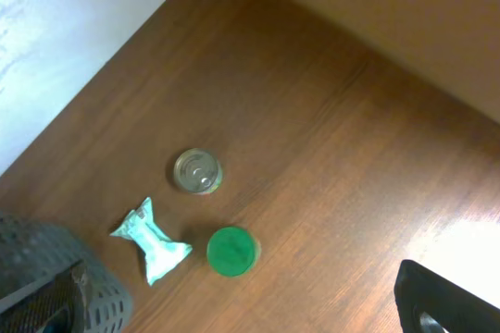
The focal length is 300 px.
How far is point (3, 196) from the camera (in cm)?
57.2
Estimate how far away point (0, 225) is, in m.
0.360
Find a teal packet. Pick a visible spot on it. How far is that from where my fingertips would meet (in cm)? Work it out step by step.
Where the fingertips would meet: at (243, 275), depth ≈ 9.5 cm
Teal packet: at (166, 252), depth ≈ 46.4 cm
Ahead = object depth - fingertip depth = 46.4 - 9.5 = 36.9 cm
Right of the fingertips ≈ -12.1 cm
Down from the fingertips ≈ 10.0 cm
Straight-line distance = √(ahead² + right² + down²) = √(36.9² + (-12.1)² + 10.0²) = 40.1 cm
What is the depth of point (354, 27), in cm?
52.9
